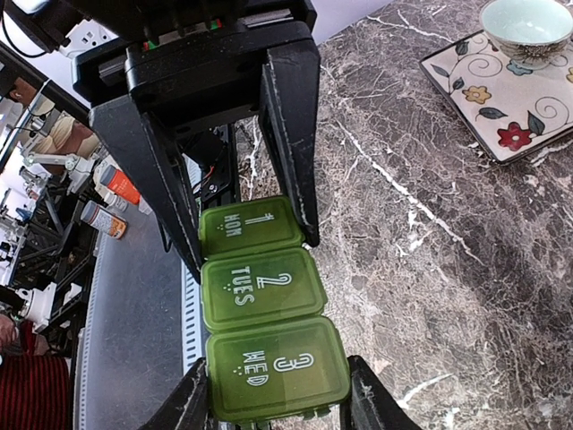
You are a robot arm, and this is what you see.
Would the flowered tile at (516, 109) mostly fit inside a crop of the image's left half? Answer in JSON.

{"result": "no"}

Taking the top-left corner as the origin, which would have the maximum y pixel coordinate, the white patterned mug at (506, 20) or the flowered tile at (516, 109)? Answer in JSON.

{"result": "the flowered tile"}

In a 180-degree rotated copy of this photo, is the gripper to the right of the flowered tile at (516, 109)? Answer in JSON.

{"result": "yes"}

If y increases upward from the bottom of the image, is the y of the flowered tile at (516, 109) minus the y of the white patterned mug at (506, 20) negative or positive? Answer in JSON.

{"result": "negative"}

